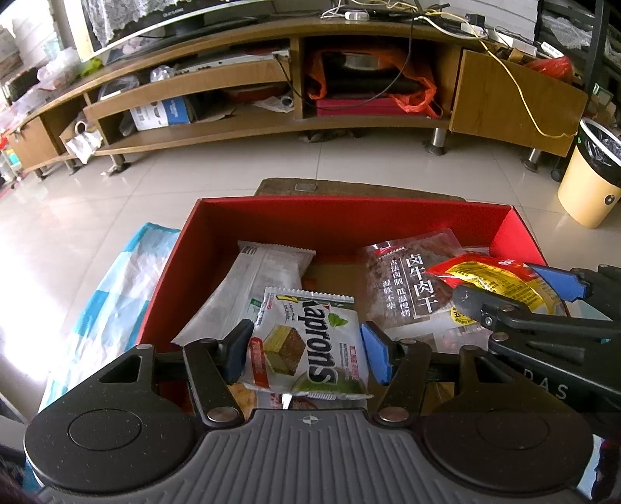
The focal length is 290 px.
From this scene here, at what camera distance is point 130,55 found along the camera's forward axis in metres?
0.720

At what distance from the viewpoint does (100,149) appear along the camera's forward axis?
78.8 centimetres

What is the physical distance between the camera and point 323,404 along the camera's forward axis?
0.418 ft

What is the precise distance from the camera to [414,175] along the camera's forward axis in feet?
2.406

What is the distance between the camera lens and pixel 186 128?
0.766 meters

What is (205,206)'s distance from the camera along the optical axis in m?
0.229

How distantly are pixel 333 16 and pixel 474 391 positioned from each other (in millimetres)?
847

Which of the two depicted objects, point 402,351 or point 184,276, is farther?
point 184,276

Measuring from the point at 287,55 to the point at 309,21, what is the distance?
140mm

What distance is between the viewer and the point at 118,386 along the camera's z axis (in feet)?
0.204

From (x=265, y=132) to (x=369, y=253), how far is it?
616mm

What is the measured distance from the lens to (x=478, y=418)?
0.172 ft

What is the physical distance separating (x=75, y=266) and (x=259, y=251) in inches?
30.10

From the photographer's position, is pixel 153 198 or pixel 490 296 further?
pixel 153 198

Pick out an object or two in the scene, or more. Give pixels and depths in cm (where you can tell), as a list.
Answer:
- wafer packet [311, 345]: 13.7 cm
- cream waste bin [590, 175]
- long white wrapper [252, 287]: 19.1 cm
- blue-and-white checked bag [117, 302]: 24.2 cm
- red box [349, 221]: 23.7 cm

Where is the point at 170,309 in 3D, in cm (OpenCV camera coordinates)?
(-9.3, 3.1, 17.7)

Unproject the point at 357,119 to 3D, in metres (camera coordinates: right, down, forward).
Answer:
(0.124, -0.375, 0.692)

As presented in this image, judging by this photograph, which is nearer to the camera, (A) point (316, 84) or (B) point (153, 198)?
(A) point (316, 84)
